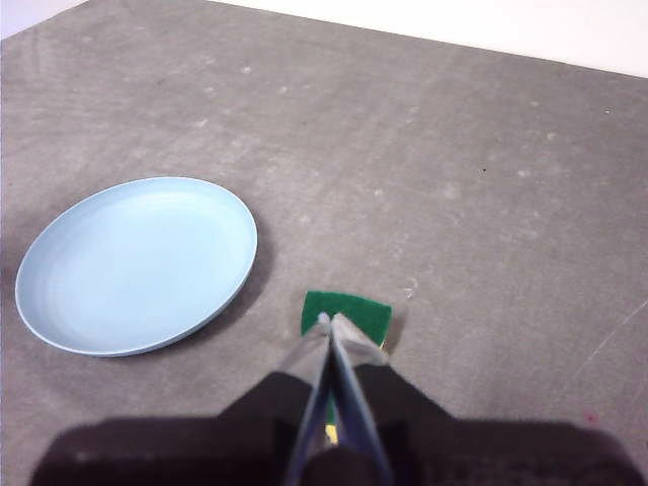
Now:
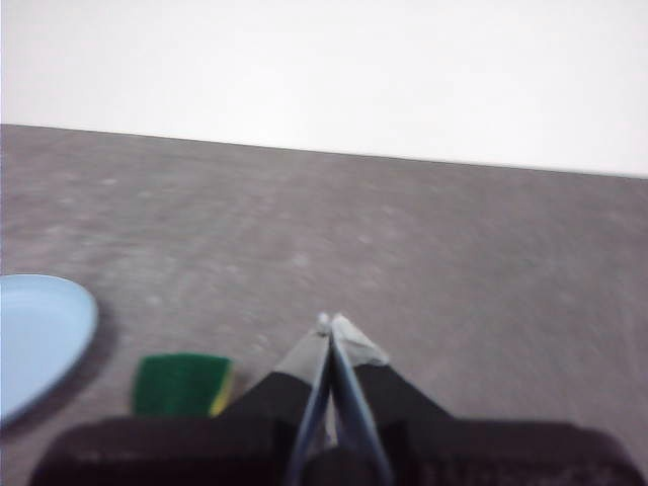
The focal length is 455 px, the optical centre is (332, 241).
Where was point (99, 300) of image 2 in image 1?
[254, 212]
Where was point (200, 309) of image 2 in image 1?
[350, 236]
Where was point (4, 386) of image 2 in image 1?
[181, 293]
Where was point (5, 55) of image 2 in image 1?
out of view
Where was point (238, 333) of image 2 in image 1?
[389, 270]
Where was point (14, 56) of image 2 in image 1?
out of view
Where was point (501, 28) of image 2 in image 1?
out of view
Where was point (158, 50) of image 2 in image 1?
out of view
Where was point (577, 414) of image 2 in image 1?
out of view
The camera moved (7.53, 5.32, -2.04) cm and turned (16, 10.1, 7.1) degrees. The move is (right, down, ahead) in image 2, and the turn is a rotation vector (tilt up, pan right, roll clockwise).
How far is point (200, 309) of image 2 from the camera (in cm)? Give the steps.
Same point in image 1: (350, 236)
Lens distortion: small
Corrected for the turn = (350, 236) rotated by (-16, -10.1, -7.1) degrees = (276, 369)
Disparity in x = 276 − 200 = 76 px
Pixels from centre = 276 − 332 = -56 px
Depth = (focal length × move right − pixels from centre × move ahead) ÷ disparity = (455 × 7.53 − (-56) × (-2.04)) ÷ 76 = (3426.15 − 114.24) ÷ 76 = 3311.91 ÷ 76 = 43.6 cm
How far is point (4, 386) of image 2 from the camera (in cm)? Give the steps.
Same point in image 1: (181, 293)
Lens distortion: small
Corrected for the turn = (181, 293) rotated by (-16, -10.1, -7.1) degrees = (85, 468)
Disparity in y = 468 − 386 = 82 px
Pixels from centre = 468 − 241 = 227 px
Depth = (focal length × move down − pixels from centre × move ahead) ÷ disparity = (455 × 5.32 − 227 × (-2.04)) ÷ 82 = (2420.6 − (-463.08)) ÷ 82 = 2883.68 ÷ 82 = 35.2 cm
